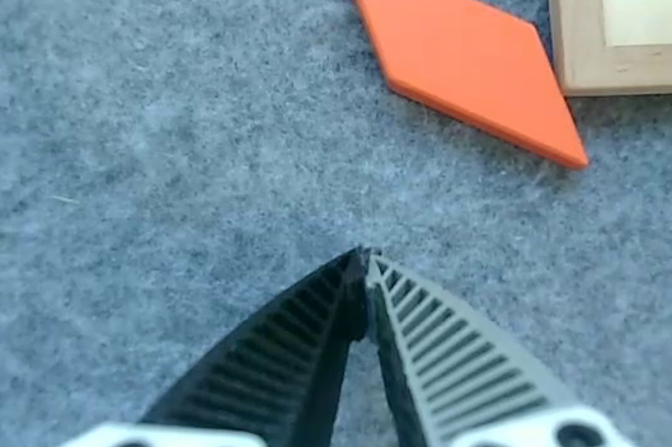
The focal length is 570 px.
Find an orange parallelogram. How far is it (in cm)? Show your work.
Location: (464, 59)
Endpoints: (438, 111), (485, 4)
Size in the image = √((485 - 438)² + (111 - 4)²) = 117 px
True size ≈ 2.7 cm
Depth = focal length · true size / size in the image = 570 · 2.7 / 117 = 13.2 cm
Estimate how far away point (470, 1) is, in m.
0.13
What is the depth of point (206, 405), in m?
0.08
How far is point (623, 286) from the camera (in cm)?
12.9
